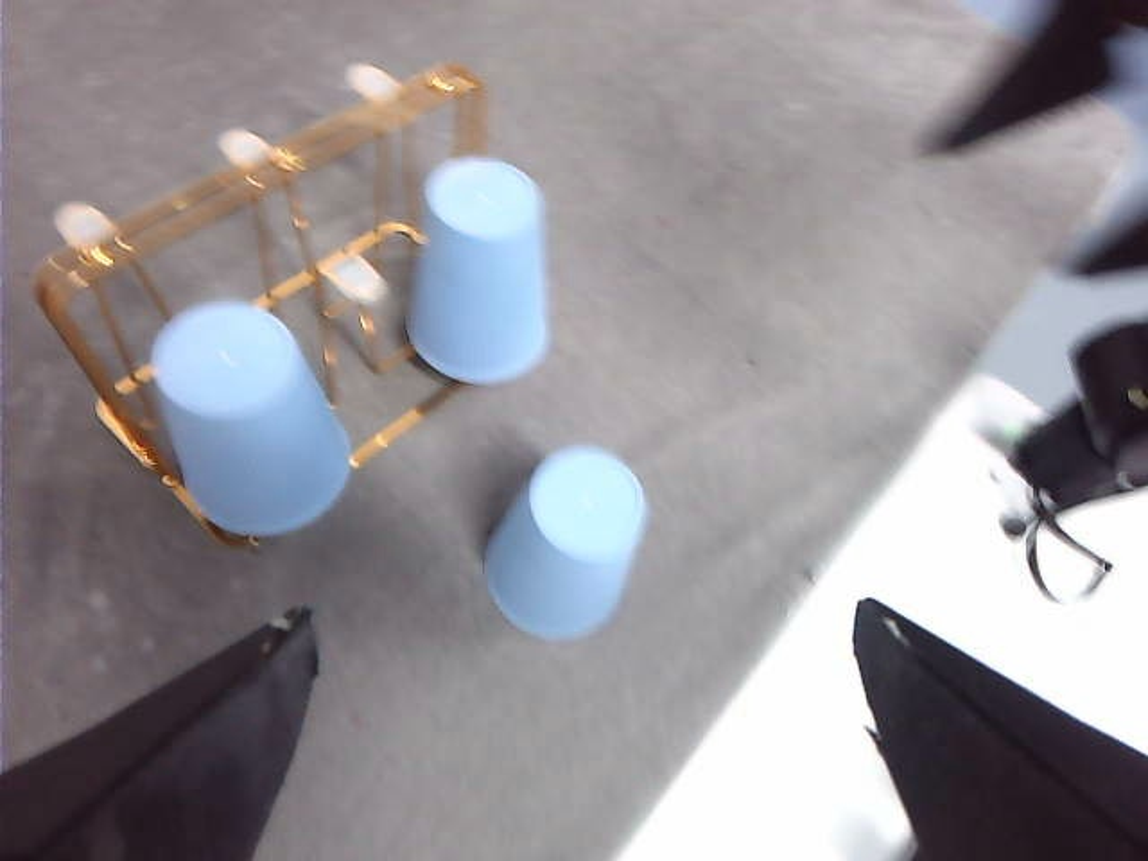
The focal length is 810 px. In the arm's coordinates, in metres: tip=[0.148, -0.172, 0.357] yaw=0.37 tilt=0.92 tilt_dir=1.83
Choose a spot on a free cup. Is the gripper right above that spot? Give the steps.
Free cup: pixel (569, 544)
Where the gripper would land: (498, 848)
Error right in the picture ≈ 0.020 m
Error up in the picture ≈ 0.109 m
Picture right, in the arm's axes = (cos(yaw), sin(yaw)) = (cos(0.37), sin(0.37)) = (0.932, 0.362)
Picture up, in the arm's axes = (-sin(yaw), cos(yaw)) = (-0.362, 0.932)
Move = error right × picture right + error up × picture up = 0.020 × (0.932, 0.362) + 0.109 × (-0.362, 0.932) = (-0.021, 0.109) m
Goal = tip + move = (0.148, -0.172) + (-0.021, 0.109) = (0.127, -0.063) m
Length of the move = √((-0.021)² + 0.109²) = 0.111 m
Lined up (within 0.02 m)? 0.111 ≥ 0.02, so no
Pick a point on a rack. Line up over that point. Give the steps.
Rack: pixel (108, 384)
Where the gripper would land: (498, 848)
Error right in the picture ≈ -0.198 m
Error up in the picture ≈ 0.184 m
Picture right, in the arm's axes = (cos(yaw), sin(yaw)) = (cos(0.37), sin(0.37)) = (0.932, 0.362)
Picture up, in the arm's axes = (-sin(yaw), cos(yaw)) = (-0.362, 0.932)
Move = error right × picture right + error up × picture up = -0.198 × (0.932, 0.362) + 0.184 × (-0.362, 0.932) = (-0.251, 0.100) m
Goal = tip + move = (0.148, -0.172) + (-0.251, 0.100) = (-0.103, -0.072) m
Length of the move = √((-0.251)² + 0.100²) = 0.270 m
Lined up already (within 0.02 m)? 0.270 ≥ 0.02, so no
